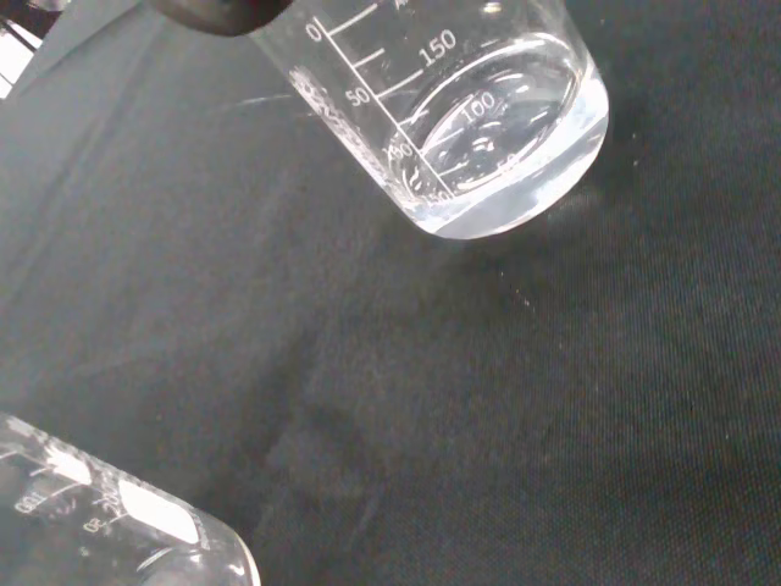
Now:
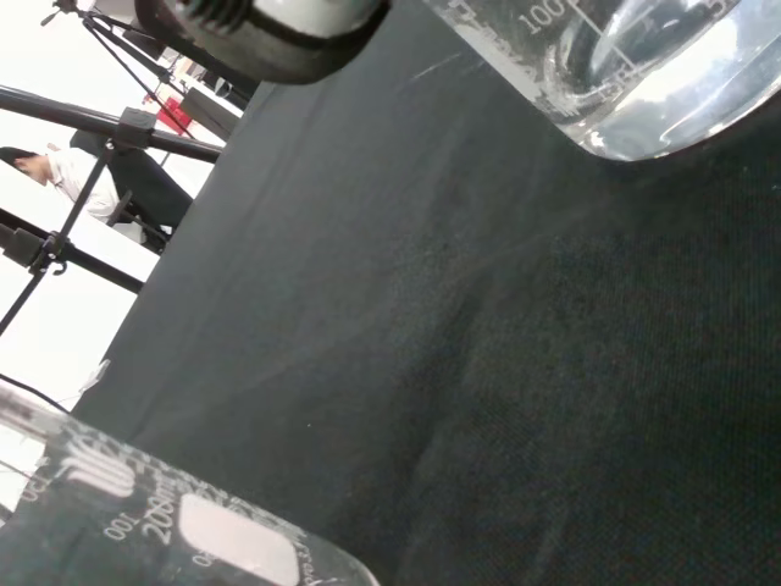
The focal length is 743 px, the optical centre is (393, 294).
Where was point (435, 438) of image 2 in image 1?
[282, 435]
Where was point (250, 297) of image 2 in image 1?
[69, 283]
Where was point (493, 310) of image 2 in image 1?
[328, 341]
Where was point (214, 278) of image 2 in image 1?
[13, 253]
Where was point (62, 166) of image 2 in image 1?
out of view
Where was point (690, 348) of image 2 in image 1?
[462, 389]
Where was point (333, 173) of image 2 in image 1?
[158, 175]
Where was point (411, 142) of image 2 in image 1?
[245, 170]
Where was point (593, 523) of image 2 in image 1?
[400, 496]
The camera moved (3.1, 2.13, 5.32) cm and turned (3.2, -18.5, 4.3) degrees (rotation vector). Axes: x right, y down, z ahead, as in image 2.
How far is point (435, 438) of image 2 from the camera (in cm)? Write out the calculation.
Match in image 1: (282, 435)
Lens distortion: small
Without the rotation = (282, 435) rotated by (-3.2, 18.5, -4.3) degrees = (537, 479)
Disparity in x = 537 - 435 = 102 px
Pixels from centre = 537 - 393 = 144 px
Depth = (focal length * move right - pixels from centre * move ahead) / disparity = (743 * 3.1 - 144 * 5.32) / 102 = (2303.3 - 766.08) / 102 = 1537.22 / 102 = 15.1 cm
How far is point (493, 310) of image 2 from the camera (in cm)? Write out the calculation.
Match in image 1: (328, 341)
Lens distortion: small
Without the rotation = (328, 341) rotated by (-3.2, 18.5, -4.3) degrees = (577, 381)
Disparity in x = 577 - 493 = 84 px
Pixels from centre = 577 - 393 = 184 px
Depth = (focal length * move right - pixels from centre * move ahead) / disparity = (743 * 3.1 - 184 * 5.32) / 84 = (2303.3 - 978.88) / 84 = 1324.42 / 84 = 15.8 cm
